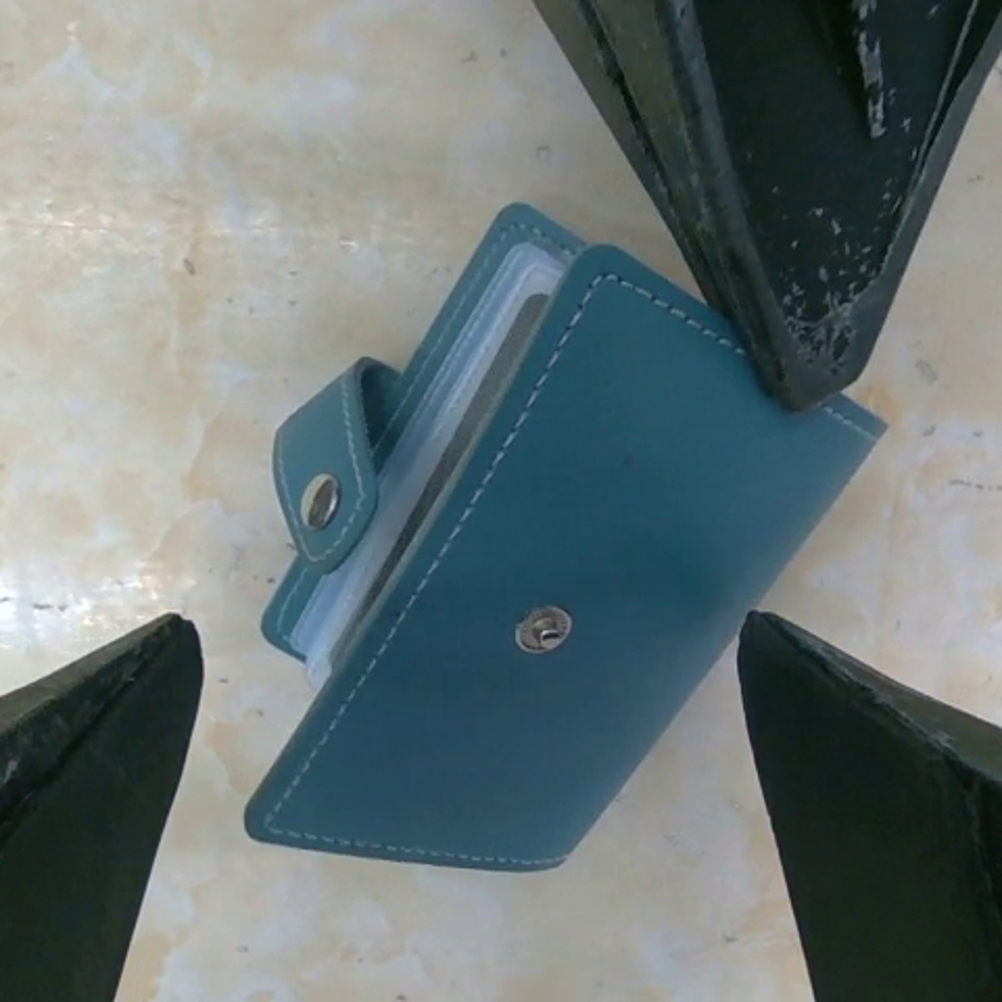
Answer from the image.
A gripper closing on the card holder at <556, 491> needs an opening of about 0.103 metres.
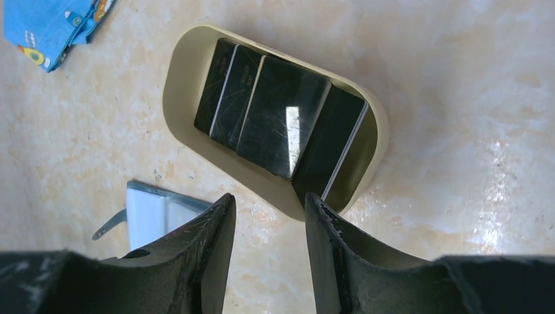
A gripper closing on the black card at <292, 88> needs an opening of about 0.056 metres.
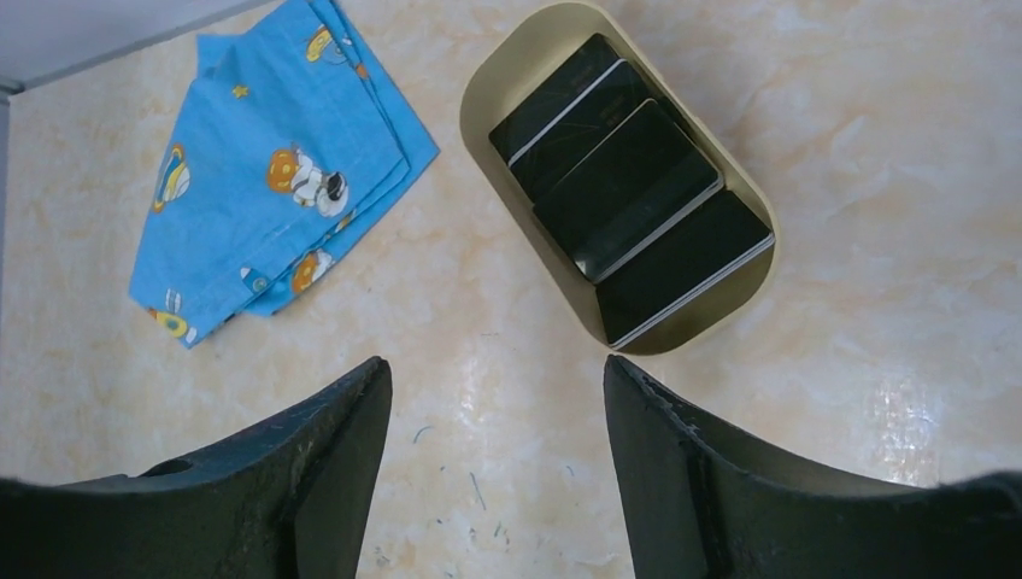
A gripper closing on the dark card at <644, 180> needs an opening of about 0.056 metres.
